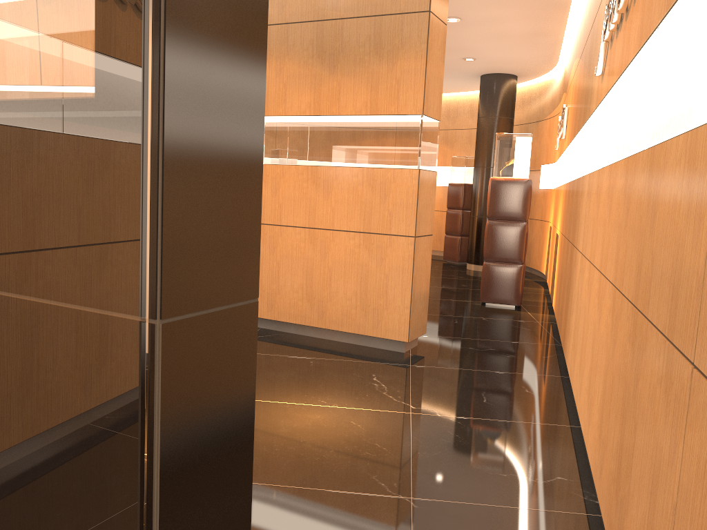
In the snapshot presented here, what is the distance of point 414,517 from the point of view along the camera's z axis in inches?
94.7

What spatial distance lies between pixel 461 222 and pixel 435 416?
8.12 meters

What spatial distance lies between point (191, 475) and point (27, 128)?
0.96 m

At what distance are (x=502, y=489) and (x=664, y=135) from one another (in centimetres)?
164

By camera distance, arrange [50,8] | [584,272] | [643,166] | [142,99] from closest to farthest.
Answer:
1. [50,8]
2. [142,99]
3. [643,166]
4. [584,272]

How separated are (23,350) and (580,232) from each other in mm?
3734

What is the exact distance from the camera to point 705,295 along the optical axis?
4.07 ft

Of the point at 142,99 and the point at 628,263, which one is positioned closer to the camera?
the point at 142,99

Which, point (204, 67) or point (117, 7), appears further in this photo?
point (204, 67)

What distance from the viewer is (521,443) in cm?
319

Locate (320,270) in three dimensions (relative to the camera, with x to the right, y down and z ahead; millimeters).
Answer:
(-273, 49, 5094)

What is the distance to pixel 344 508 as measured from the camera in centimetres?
245

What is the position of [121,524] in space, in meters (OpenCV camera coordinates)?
(-0.53, 0.59, 1.40)

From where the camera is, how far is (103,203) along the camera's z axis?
1249 millimetres

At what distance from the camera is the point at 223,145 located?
1.57m

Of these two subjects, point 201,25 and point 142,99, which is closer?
point 142,99

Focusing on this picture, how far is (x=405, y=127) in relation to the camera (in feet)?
15.3

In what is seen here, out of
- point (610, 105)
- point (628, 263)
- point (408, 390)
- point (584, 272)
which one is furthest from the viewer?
point (408, 390)

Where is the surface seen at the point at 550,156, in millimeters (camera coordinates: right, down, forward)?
(3161, -1744, 9818)

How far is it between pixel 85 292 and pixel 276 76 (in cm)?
424

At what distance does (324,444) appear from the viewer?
304 centimetres

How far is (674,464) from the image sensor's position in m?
1.36

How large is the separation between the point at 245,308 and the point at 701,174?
118 cm
